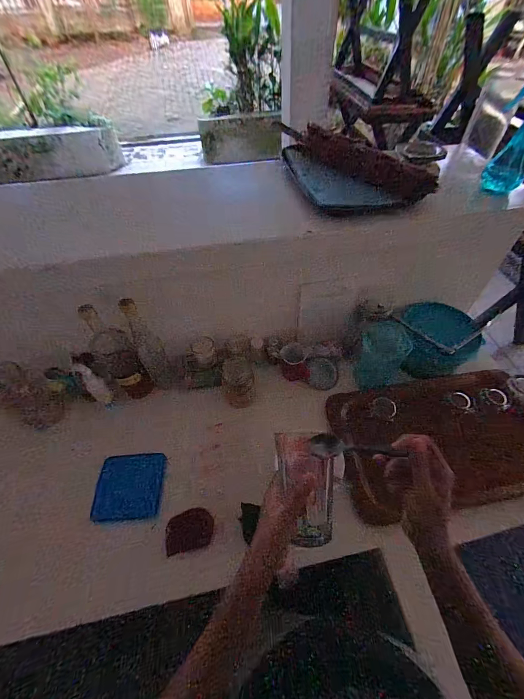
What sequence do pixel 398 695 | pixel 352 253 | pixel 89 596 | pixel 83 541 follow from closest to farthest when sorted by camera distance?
1. pixel 398 695
2. pixel 89 596
3. pixel 83 541
4. pixel 352 253

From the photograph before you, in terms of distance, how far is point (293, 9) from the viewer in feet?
6.194

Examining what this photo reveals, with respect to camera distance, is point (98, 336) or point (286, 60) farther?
point (286, 60)

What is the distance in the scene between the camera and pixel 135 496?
2.155ft

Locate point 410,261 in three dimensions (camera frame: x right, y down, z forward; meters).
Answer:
(0.355, -0.203, 0.706)

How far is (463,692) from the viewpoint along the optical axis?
0.273 metres

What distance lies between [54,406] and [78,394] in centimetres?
5.3

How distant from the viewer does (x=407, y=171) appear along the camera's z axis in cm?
64.3

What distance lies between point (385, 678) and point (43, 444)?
731 mm

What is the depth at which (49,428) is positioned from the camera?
2.226ft

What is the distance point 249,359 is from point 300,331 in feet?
0.512

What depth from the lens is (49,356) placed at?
737mm

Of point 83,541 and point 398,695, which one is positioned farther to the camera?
point 83,541

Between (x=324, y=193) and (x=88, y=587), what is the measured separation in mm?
967

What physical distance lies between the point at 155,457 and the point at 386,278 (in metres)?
0.705

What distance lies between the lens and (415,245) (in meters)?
0.688

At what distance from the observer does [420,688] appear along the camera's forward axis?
0.945 ft

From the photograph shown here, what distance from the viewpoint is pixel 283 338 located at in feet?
2.658

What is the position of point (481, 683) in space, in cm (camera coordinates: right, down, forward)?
(23.2, 35.1, 27.4)

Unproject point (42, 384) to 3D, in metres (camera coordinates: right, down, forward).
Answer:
(-0.496, 0.085, 0.705)

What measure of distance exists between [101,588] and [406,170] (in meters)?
1.039

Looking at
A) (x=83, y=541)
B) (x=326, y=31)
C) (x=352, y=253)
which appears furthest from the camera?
(x=326, y=31)
